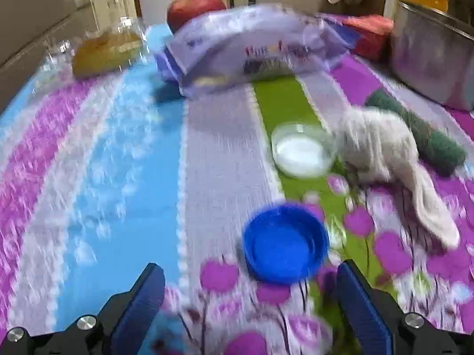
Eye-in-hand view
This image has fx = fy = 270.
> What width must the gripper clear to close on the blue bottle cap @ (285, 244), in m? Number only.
0.041
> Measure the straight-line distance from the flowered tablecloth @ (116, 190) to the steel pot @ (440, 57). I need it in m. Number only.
0.307
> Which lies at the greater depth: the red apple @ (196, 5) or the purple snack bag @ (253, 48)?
red apple
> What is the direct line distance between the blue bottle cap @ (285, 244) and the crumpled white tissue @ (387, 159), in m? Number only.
0.075
